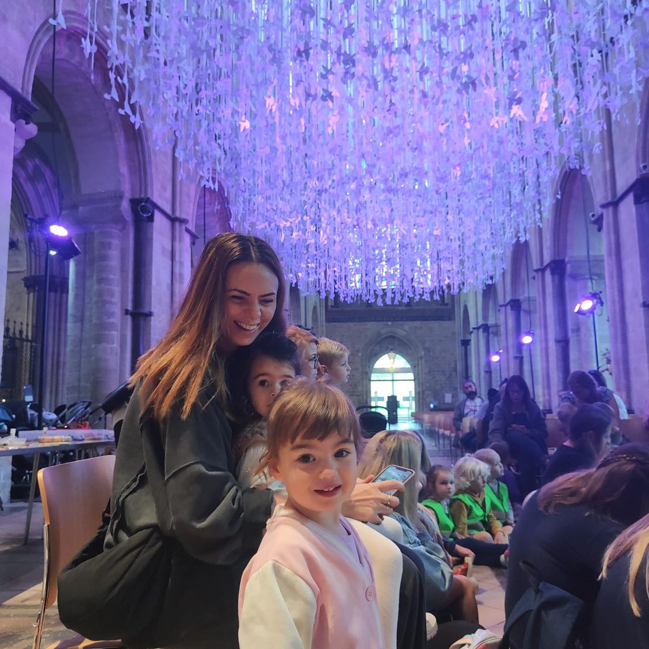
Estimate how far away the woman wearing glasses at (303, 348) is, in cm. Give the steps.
Edge pixels: (294, 326), (315, 379)
Actual span ≈ 20.5 cm
Span in pixels = √((315 - 294)² + (379 - 326)²) = 57 px
Focal length ≈ 550 px
Depth = focal length × actual span / span in pixels = 550 × 20.5 / 57 = 197.8 cm
